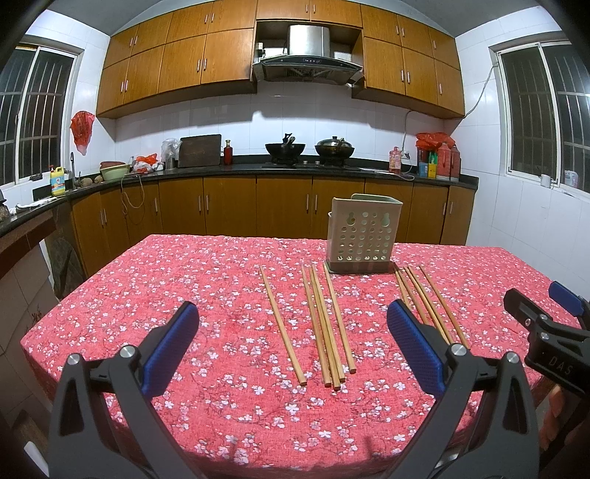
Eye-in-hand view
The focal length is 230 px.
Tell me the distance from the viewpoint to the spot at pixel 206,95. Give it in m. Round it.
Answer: 1.7
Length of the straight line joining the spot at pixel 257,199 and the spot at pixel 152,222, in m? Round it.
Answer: 0.9
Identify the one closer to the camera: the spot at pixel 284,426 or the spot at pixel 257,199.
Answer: spot at pixel 284,426
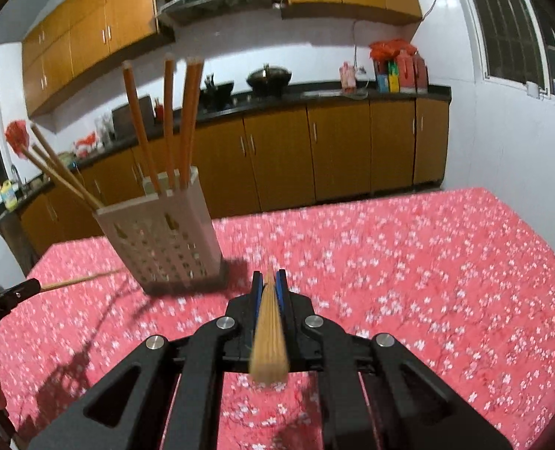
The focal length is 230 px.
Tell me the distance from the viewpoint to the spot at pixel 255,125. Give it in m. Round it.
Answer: 1.2
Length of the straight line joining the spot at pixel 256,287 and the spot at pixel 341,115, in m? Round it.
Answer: 1.4
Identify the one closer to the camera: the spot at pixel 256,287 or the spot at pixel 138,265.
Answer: spot at pixel 256,287
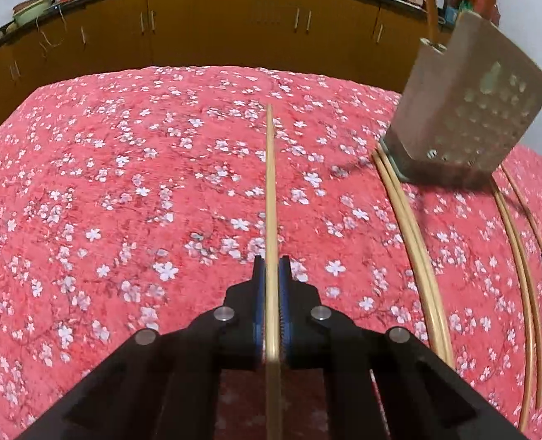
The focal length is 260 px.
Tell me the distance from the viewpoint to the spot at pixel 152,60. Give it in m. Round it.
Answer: 1.0
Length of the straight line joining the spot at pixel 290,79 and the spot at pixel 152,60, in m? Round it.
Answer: 1.2
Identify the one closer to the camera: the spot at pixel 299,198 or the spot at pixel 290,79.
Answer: spot at pixel 299,198
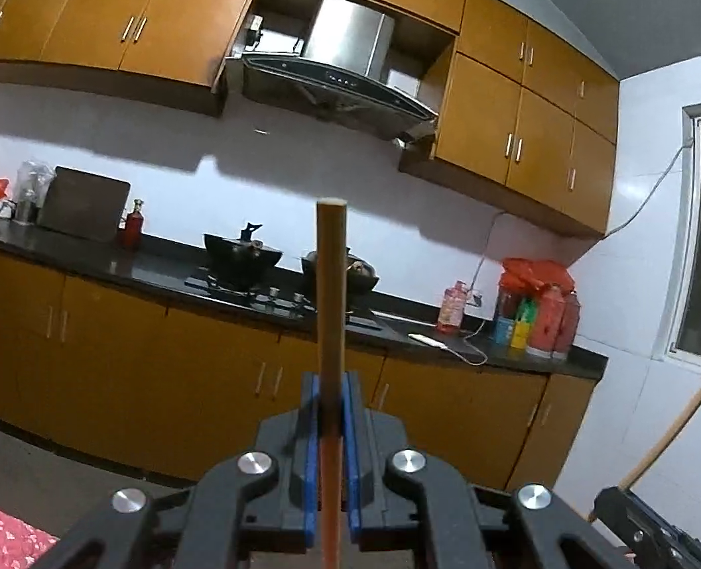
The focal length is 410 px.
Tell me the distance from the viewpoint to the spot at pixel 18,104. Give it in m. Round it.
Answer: 1.4
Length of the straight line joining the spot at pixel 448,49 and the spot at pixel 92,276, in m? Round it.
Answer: 1.7
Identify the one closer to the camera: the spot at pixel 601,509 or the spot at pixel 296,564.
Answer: spot at pixel 601,509
